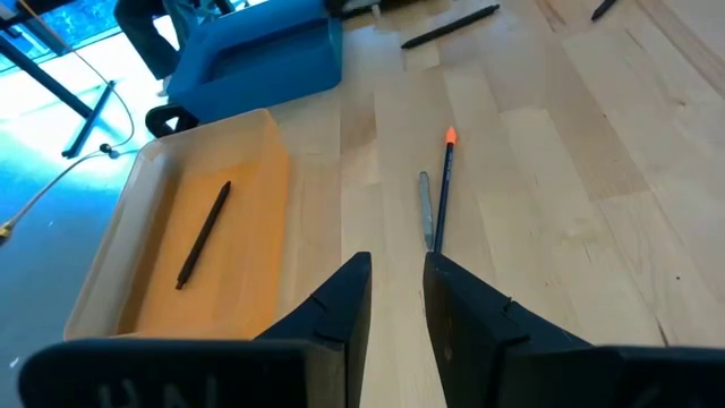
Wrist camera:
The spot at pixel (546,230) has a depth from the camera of 0.3 m.
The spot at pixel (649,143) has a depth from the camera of 0.3 m.
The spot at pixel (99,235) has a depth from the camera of 2.0 m.
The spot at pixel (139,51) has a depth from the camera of 2.6 m.
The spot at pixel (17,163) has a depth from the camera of 2.7 m.
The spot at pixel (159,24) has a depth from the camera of 2.6 m.
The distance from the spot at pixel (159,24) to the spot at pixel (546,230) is 3.1 m.
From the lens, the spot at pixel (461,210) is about 0.4 m away.
